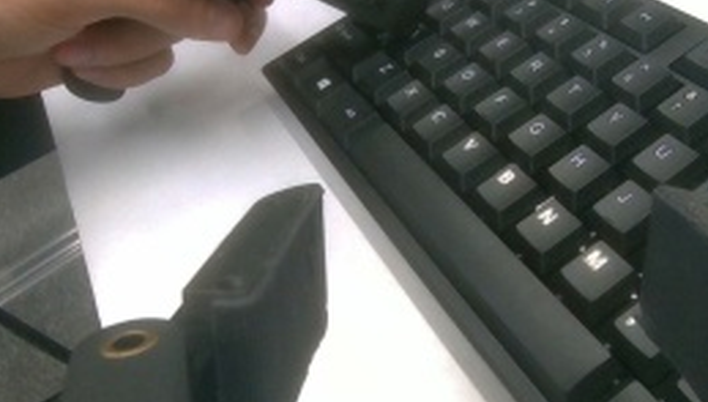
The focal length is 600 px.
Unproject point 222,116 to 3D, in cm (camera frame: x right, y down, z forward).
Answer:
(-5.7, -3.8, 27.3)

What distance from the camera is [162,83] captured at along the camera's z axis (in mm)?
307

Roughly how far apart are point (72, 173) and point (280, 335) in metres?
0.236

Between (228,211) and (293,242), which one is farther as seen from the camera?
(228,211)

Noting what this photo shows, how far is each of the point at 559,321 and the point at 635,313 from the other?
0.018 metres

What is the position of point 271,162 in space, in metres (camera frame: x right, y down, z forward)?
(-0.032, -0.015, 0.243)

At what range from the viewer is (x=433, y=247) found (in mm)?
169

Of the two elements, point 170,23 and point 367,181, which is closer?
point 367,181

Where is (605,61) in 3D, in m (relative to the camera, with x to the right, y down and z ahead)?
(0.082, -0.046, 0.184)

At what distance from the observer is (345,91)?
0.741 feet

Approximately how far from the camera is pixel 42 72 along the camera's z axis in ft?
0.820

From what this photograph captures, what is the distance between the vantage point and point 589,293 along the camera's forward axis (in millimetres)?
140

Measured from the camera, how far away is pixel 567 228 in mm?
153

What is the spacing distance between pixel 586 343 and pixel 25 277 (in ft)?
4.335

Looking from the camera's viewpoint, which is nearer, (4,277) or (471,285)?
(471,285)

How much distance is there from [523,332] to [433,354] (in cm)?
3.4

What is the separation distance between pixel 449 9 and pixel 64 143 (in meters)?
0.194

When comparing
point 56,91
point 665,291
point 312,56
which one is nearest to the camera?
point 665,291

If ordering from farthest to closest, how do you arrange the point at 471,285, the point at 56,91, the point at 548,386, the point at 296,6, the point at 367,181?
1. the point at 56,91
2. the point at 296,6
3. the point at 367,181
4. the point at 471,285
5. the point at 548,386

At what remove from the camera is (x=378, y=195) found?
0.193 metres

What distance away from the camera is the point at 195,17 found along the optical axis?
0.223 m

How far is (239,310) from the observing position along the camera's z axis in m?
0.070

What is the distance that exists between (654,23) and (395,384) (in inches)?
5.65
